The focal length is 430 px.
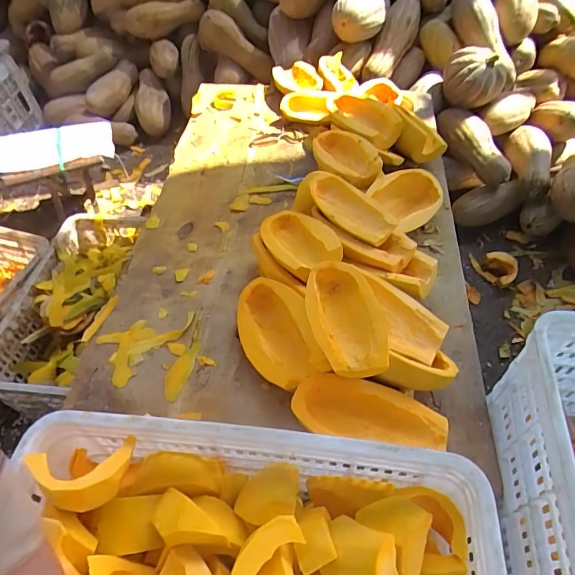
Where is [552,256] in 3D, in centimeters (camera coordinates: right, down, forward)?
(79.3, -9.2, 128.3)

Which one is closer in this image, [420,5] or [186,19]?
[420,5]

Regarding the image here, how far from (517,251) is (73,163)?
1.37 m

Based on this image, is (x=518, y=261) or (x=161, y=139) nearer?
(x=518, y=261)

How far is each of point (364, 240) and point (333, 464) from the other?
0.42 meters

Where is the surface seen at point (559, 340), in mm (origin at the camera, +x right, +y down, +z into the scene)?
(377, 73, 592)

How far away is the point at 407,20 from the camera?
1.34 metres

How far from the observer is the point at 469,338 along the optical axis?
78.8 cm

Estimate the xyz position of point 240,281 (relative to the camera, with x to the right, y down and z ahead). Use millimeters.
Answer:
(-98, -13, 891)

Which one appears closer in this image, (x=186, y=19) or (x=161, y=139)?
(x=186, y=19)

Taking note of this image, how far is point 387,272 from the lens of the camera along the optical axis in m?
0.77

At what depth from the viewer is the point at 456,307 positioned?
832 mm

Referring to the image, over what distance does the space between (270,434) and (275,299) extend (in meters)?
0.35

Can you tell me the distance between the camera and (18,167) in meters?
1.31

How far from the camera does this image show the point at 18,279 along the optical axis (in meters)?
1.05

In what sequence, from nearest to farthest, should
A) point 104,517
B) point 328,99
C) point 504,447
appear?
point 104,517 < point 504,447 < point 328,99

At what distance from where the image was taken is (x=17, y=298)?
39.73 inches

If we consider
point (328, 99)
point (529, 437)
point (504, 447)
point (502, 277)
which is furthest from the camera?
point (502, 277)

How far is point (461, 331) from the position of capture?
31.24 inches

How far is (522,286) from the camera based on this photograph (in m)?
1.22

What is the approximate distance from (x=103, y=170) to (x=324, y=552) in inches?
62.23

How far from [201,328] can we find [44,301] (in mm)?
450

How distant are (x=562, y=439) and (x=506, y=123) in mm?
1145
